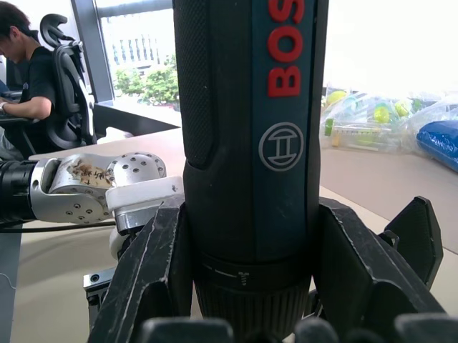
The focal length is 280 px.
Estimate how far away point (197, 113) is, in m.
0.064
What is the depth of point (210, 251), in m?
0.074
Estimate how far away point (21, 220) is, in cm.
26.3
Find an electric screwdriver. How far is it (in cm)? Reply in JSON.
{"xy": [250, 55], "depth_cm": 5.7}
